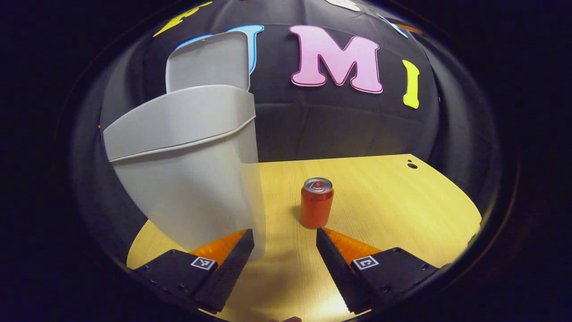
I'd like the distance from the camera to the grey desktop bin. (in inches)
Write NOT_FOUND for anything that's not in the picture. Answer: 4.2 inches
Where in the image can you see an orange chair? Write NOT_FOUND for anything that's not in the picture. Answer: NOT_FOUND
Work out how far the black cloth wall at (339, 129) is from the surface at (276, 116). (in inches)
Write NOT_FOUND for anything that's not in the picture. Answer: 9.8 inches
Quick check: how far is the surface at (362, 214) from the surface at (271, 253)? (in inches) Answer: 9.6 inches
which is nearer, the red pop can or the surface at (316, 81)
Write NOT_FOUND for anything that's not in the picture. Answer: the red pop can
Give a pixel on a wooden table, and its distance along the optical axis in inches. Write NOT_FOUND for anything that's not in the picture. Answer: (393, 201), 12.9 inches
